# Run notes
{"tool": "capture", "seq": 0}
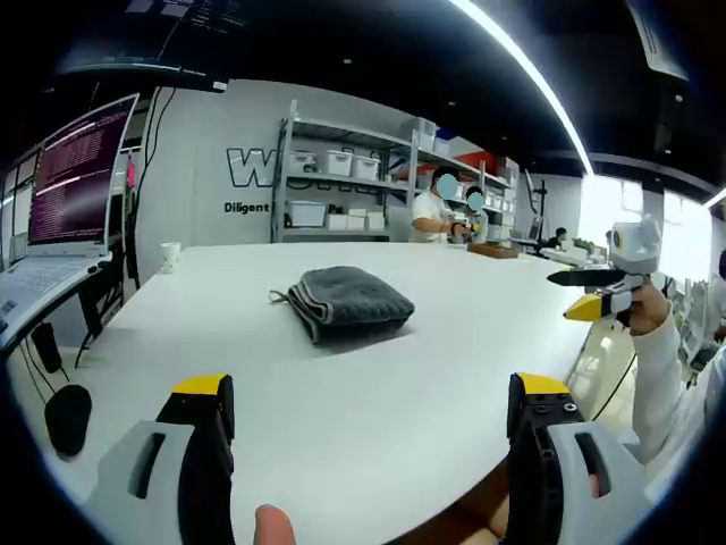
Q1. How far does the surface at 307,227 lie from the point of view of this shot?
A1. 252.8 cm

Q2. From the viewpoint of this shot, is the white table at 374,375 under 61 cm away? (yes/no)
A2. yes

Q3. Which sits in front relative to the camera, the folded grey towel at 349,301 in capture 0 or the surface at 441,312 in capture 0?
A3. the folded grey towel at 349,301 in capture 0

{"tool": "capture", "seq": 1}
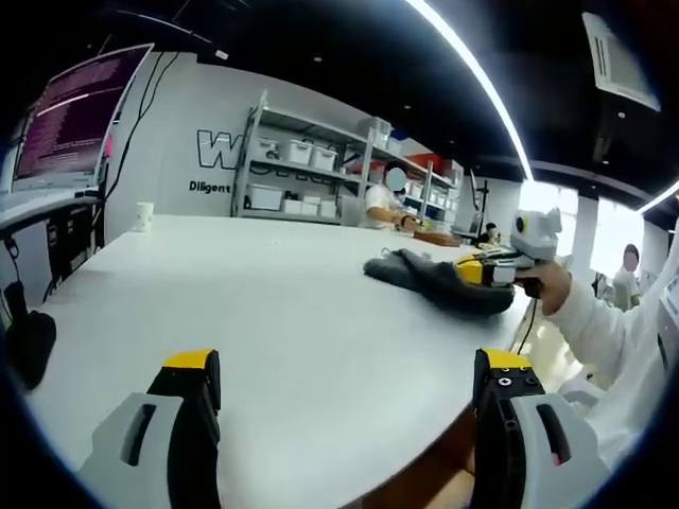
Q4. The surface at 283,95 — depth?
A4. 242.2 cm

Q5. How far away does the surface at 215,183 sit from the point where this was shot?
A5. 226.8 cm

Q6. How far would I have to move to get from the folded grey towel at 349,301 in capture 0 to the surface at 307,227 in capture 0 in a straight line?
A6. 233.3 cm

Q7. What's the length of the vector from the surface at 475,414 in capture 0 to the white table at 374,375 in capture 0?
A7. 13.1 cm

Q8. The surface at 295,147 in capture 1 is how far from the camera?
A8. 225.2 cm

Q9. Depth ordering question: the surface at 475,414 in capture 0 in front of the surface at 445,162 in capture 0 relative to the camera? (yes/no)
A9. yes

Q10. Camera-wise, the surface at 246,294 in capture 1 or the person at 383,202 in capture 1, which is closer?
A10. the surface at 246,294 in capture 1

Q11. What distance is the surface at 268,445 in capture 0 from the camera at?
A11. 15.3 cm

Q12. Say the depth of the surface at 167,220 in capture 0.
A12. 192.5 cm

